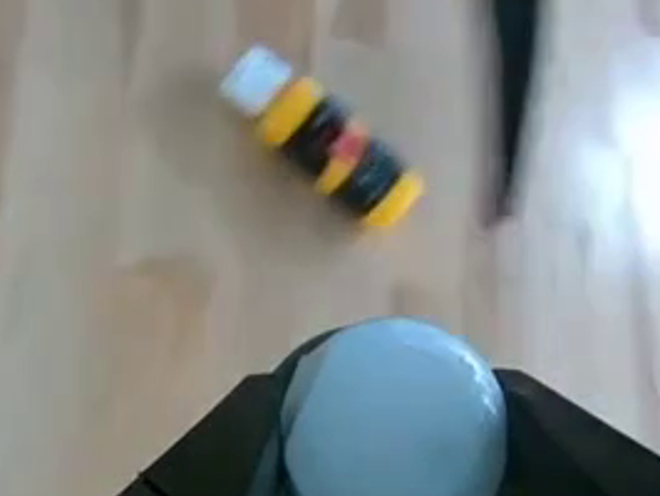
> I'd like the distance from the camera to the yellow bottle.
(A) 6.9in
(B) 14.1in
(B)
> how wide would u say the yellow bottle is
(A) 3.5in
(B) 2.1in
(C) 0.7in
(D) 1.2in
(D)
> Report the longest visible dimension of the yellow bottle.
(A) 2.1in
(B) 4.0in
(B)
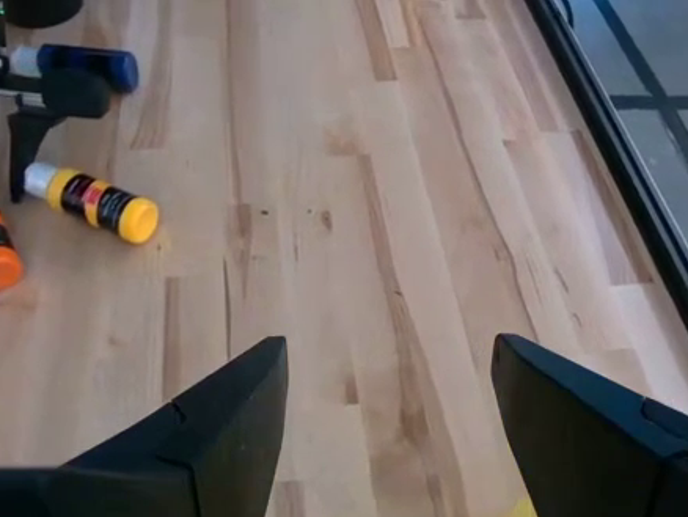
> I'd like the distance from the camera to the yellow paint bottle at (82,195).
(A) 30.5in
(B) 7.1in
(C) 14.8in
(C)
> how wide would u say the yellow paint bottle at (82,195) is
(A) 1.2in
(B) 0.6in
(A)
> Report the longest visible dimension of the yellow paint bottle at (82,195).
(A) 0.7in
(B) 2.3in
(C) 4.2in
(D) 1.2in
(C)
